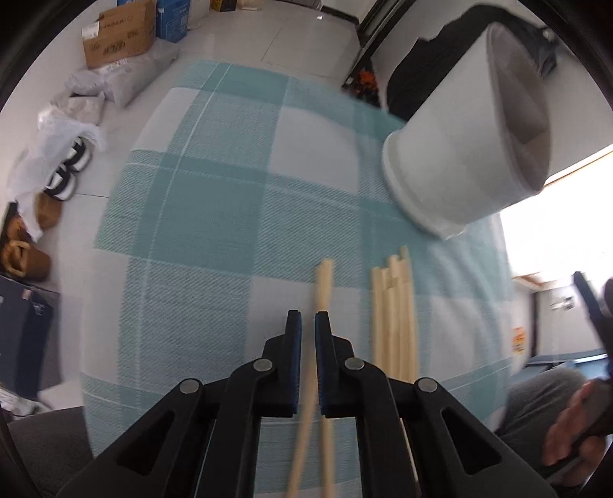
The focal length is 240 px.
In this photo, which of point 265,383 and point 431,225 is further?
point 431,225

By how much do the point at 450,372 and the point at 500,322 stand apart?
120mm

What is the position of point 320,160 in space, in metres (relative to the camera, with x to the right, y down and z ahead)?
(0.011, -0.077, 0.167)

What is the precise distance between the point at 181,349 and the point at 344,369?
8.6 cm

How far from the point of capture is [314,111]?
0.589 feet

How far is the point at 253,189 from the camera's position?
0.467 feet

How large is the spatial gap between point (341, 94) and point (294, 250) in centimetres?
18.3

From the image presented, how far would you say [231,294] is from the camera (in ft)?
0.405

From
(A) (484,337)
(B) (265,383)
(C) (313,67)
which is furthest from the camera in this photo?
(C) (313,67)

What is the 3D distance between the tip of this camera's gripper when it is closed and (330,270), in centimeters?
3.7

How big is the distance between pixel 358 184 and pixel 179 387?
0.172 metres

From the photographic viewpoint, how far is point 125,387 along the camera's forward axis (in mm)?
87

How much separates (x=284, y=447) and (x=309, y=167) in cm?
18.8

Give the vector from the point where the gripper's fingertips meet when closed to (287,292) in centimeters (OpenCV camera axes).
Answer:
(-1.0, -1.7, 0.5)

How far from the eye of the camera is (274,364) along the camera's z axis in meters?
0.074

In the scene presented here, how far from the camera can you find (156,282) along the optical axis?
10.9 cm

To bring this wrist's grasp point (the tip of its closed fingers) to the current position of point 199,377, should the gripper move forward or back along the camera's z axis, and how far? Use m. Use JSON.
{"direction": "back", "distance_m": 0.025}

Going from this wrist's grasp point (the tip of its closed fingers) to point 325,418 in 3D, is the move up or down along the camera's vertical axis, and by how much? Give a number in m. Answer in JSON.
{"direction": "down", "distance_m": 0.061}

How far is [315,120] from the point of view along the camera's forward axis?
176 millimetres

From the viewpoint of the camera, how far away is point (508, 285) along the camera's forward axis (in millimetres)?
233

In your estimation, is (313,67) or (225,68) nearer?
(225,68)

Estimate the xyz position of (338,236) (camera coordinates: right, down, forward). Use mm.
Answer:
(22, -17, 156)

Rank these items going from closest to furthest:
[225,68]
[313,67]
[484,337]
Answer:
[225,68] → [484,337] → [313,67]

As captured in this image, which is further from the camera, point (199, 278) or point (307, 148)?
point (307, 148)

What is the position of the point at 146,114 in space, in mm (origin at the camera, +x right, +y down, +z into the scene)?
(-123, -113, 124)

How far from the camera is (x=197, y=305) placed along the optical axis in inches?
4.54

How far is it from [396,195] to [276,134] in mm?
106
